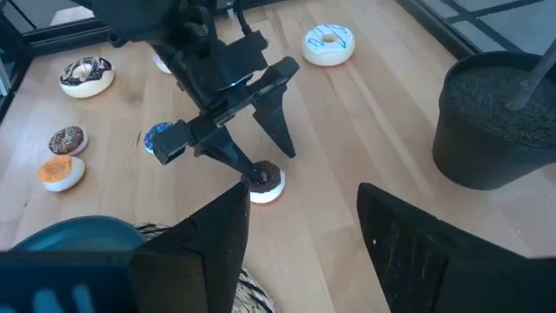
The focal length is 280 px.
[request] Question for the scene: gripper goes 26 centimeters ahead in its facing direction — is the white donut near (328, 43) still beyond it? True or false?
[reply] true
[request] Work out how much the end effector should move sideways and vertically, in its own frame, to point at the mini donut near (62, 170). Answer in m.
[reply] left by 0.282 meters and down by 0.084 meters
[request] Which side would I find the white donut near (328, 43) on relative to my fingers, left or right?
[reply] right
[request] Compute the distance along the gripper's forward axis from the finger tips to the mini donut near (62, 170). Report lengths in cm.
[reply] approx. 22.6 centimeters
